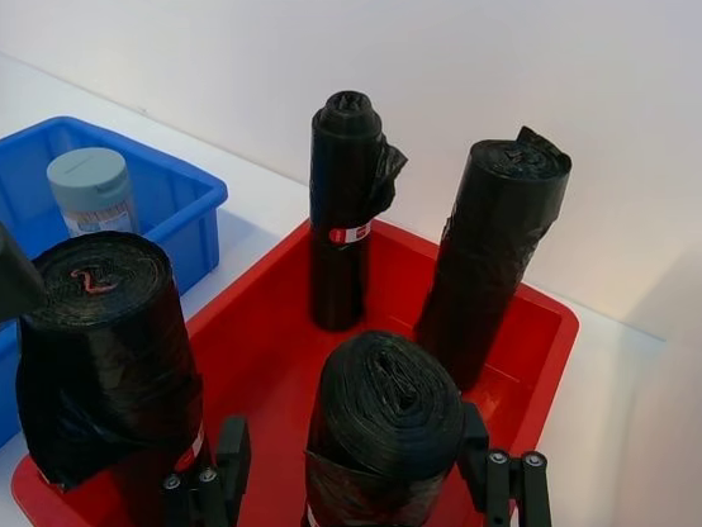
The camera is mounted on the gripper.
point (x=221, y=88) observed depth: 47 centimeters
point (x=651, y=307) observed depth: 37 centimeters
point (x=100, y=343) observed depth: 14 centimeters
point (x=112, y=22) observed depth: 50 centimeters
